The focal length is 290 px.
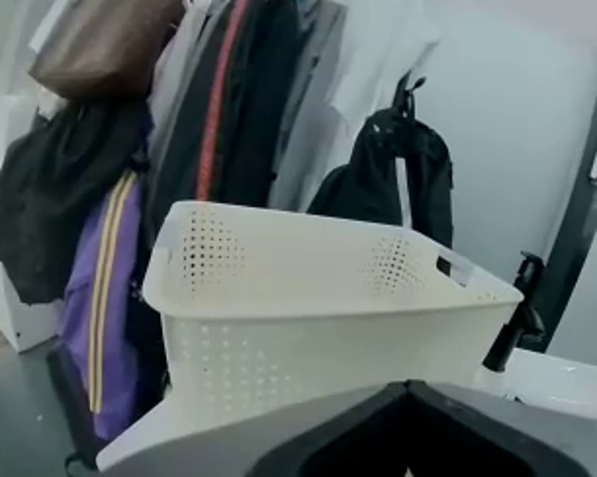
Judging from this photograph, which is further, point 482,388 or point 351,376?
point 482,388

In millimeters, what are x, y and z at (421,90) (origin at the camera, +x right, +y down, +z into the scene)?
(468, -616, 1058)

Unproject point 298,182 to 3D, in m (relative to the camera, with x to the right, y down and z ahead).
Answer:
(-0.002, -0.122, 0.660)

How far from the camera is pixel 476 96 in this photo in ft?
3.178

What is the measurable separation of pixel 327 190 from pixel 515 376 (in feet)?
1.788

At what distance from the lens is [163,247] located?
0.781ft

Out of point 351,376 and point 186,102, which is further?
point 186,102

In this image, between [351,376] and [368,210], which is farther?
[368,210]

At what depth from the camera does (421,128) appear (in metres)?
0.666

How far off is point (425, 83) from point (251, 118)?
0.808m

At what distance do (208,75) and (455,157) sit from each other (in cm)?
92.3

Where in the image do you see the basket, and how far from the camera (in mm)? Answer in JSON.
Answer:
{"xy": [298, 313], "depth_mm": 179}

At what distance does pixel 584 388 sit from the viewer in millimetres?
298

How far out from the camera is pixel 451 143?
1043 mm

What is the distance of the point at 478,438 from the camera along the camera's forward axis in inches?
2.28

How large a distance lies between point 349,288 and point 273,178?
1.142 feet

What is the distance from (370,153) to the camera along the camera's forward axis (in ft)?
1.863

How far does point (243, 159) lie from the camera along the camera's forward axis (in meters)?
0.673
